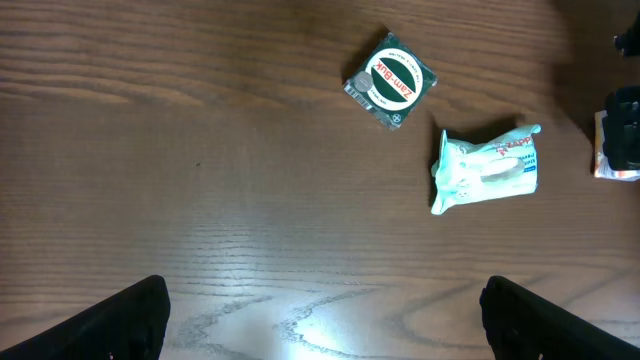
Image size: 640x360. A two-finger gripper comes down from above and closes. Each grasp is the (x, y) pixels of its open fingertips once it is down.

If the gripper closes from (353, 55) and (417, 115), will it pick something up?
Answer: Yes

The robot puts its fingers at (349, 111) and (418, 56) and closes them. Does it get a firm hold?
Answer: Yes

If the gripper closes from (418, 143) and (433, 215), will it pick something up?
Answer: No

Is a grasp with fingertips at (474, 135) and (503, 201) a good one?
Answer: Yes

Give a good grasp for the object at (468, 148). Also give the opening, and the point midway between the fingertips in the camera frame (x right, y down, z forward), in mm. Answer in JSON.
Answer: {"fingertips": [[478, 127], [481, 208]], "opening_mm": 83, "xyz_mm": [160, -13, 329]}

